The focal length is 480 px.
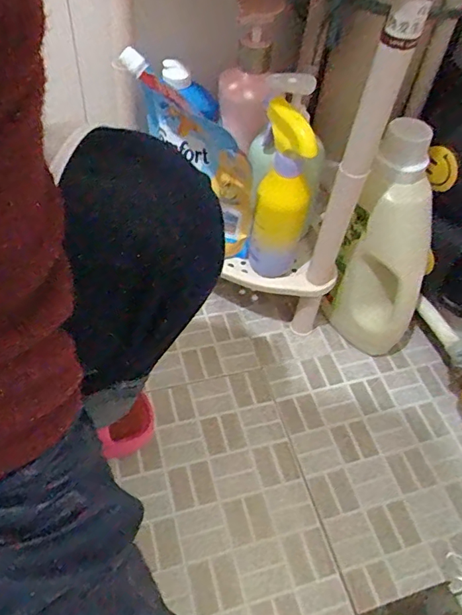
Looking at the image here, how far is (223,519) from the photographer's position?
51.3 cm

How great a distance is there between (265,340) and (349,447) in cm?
17.5

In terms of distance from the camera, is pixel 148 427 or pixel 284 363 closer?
pixel 148 427

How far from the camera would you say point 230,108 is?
577mm

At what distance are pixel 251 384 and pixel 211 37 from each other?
434 mm

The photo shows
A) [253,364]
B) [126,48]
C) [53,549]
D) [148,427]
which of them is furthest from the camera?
[253,364]

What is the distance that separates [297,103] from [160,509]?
1.497 feet

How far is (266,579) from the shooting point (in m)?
0.477

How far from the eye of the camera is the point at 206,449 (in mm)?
556

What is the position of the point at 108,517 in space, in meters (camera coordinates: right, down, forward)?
(-0.068, 0.116, 0.267)

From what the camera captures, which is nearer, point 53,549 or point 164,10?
point 53,549

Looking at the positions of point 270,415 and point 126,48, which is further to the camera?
point 270,415

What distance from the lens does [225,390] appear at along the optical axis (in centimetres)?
60.4

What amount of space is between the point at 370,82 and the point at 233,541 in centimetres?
46.9

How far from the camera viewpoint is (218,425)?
57.4 centimetres

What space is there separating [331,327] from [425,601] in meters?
0.324

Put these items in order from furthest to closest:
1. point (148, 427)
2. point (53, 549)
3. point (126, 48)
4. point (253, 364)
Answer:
point (253, 364) → point (148, 427) → point (126, 48) → point (53, 549)

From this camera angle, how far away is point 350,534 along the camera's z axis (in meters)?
0.510

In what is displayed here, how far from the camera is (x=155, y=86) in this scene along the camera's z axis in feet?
1.631

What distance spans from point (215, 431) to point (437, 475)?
0.259 meters

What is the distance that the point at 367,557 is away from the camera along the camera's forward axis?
49.7 cm

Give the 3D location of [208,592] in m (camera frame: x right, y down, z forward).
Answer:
(-0.022, 0.279, 0.471)

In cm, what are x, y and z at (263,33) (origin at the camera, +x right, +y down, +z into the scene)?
(3.4, -28.7, 50.5)
